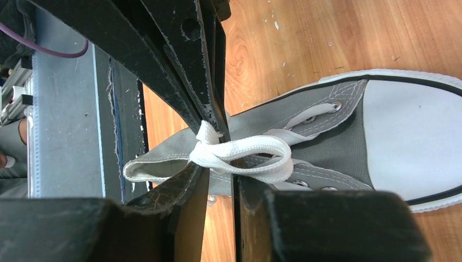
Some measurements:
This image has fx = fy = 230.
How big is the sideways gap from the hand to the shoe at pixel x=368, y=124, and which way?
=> For the shoe at pixel x=368, y=124: 8.2 centimeters to the right.
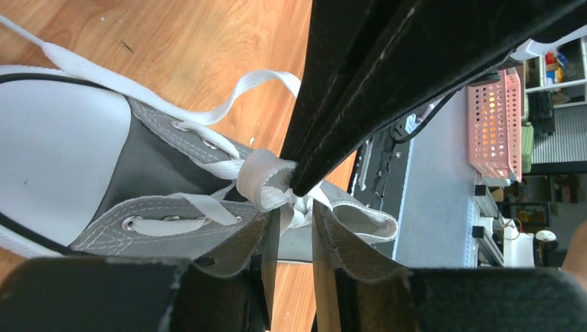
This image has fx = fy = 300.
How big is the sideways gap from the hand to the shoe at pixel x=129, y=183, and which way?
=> For the shoe at pixel x=129, y=183: 7.4 centimeters to the left.
